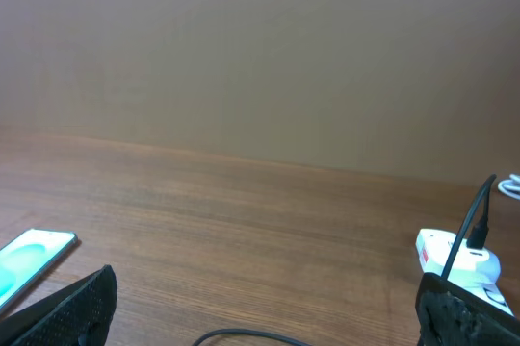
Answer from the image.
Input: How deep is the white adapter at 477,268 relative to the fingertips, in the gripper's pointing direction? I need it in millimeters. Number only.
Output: 170
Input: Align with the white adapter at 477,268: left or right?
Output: right
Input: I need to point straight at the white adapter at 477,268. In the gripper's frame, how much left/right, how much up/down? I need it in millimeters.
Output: 207 to the right and 144 down
